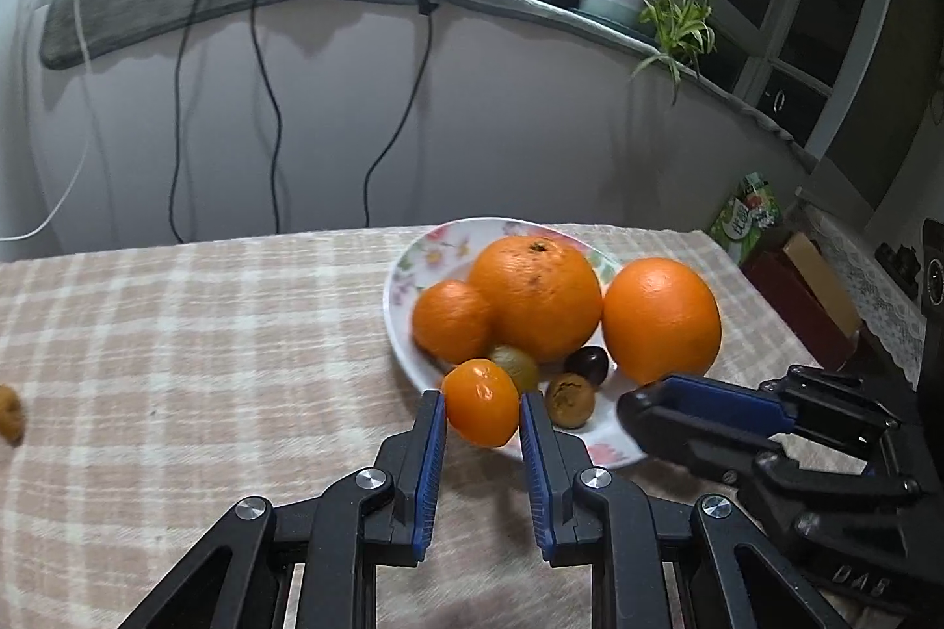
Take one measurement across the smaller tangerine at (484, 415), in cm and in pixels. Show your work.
Actual size ≈ 2.8 cm
Edges: (472, 360), (492, 447)
Size in pixels = √((492 − 472)² + (447 − 360)²) = 89 px
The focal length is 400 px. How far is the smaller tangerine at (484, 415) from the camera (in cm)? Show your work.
Distance from the camera = focal length × actual size / size in pixels = 400 × 2.8 / 89 = 12.6 cm
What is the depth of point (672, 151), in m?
0.59
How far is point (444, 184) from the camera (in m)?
0.48
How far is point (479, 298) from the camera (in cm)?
17.1
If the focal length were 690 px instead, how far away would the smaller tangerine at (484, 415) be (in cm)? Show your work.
Distance from the camera = focal length × actual size / size in pixels = 690 × 2.8 / 89 = 21.7 cm
